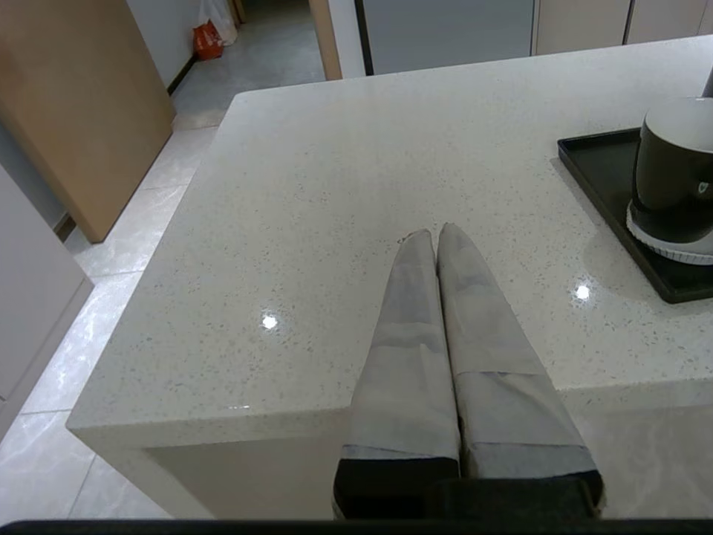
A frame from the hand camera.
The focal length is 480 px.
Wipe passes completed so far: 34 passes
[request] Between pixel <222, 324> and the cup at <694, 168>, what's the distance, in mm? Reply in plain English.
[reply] The segment joining pixel <222, 324> and the cup at <694, 168> has a length of 392 mm.
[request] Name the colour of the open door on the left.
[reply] The open door is brown.
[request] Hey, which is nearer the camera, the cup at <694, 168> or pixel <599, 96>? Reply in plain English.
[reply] In this photo, of the cup at <694, 168> and pixel <599, 96>, the one closer to the camera is the cup at <694, 168>.
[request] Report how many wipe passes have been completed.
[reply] 34 passes have been completed.
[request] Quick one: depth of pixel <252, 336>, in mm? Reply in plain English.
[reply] Pixel <252, 336> sits 402 mm from the camera.
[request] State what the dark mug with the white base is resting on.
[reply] The mug is resting on a black tray.
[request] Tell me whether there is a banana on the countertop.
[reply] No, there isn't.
